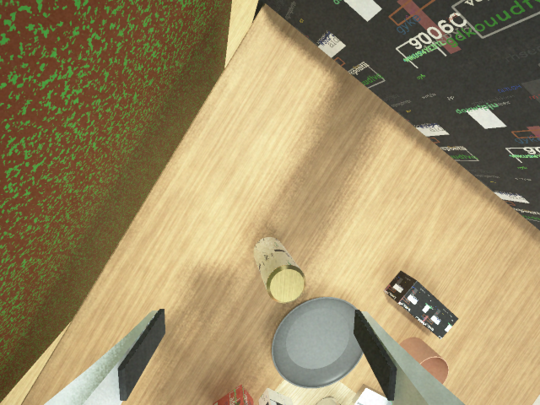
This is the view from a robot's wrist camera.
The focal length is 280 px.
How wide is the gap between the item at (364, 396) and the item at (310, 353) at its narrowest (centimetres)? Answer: 6.4 cm
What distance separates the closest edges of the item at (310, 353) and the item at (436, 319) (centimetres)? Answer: 6.3 cm
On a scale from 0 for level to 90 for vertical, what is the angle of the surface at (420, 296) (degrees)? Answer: 0 degrees
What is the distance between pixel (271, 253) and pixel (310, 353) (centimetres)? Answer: 26.3 cm
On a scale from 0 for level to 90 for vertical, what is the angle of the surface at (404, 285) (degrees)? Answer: 90 degrees
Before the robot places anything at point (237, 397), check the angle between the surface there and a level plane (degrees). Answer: 90 degrees
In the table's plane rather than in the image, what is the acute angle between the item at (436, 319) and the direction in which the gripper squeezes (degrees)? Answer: 40 degrees
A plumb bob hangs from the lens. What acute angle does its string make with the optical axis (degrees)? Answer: 15 degrees
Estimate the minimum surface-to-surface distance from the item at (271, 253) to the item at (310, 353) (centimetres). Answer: 8.6 cm
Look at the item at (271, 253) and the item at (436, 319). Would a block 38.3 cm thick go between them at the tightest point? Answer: no
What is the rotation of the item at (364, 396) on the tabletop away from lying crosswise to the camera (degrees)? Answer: 34 degrees
